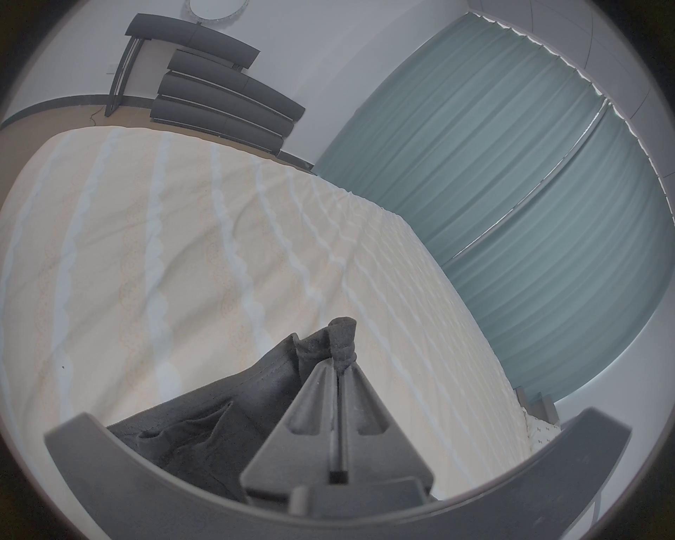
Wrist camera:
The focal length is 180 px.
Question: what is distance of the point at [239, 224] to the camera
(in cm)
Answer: 18.4

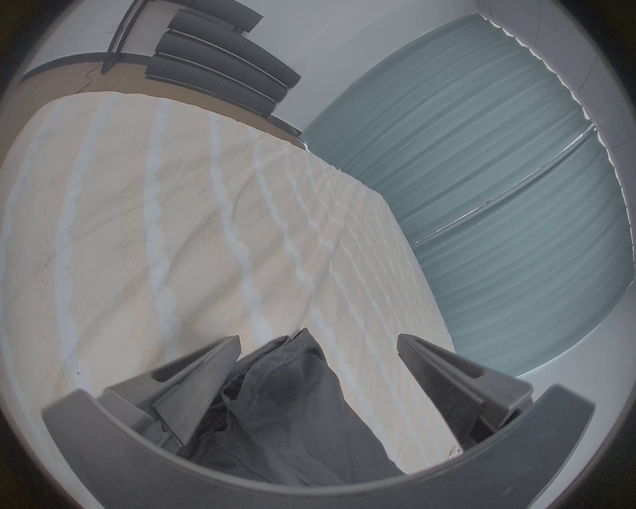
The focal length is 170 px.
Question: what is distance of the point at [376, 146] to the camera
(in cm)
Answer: 137.8

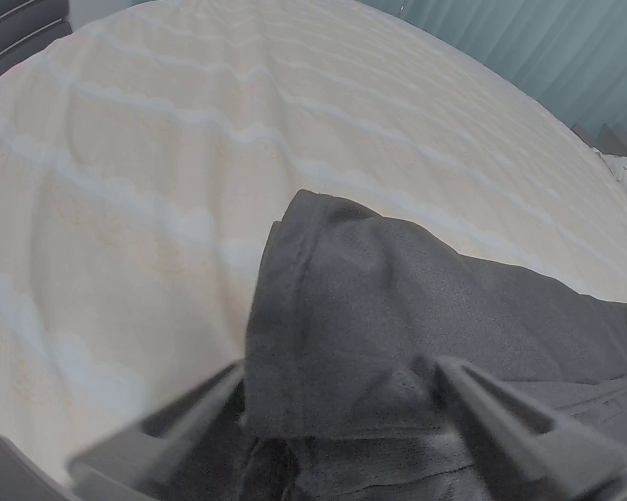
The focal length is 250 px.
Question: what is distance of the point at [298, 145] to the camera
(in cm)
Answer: 15.6

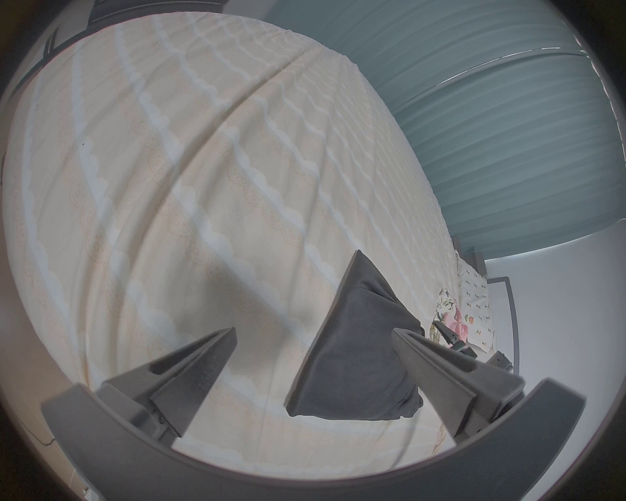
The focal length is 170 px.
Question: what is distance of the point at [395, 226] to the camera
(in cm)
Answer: 36.3

